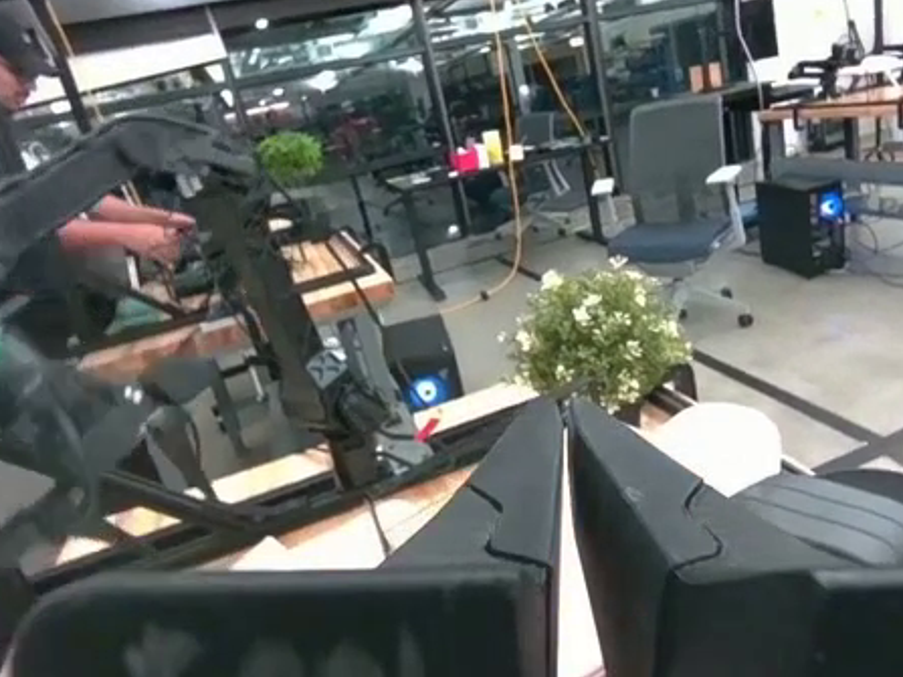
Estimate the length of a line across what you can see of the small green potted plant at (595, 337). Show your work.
True size ≈ 15.4 cm
Opposite edges: (533, 294), (659, 382)
Size in the image = √((659 − 533)² + (382 − 294)²) = 154 px
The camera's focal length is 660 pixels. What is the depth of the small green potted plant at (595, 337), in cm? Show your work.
Depth = focal length × true size / size in the image = 660 × 15.4 / 154 = 66.0 cm
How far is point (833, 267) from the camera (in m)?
3.472
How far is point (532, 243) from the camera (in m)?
5.131
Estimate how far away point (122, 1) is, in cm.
420.3
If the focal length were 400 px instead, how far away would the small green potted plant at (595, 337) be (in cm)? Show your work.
Depth = focal length × true size / size in the image = 400 × 15.4 / 154 = 40.0 cm
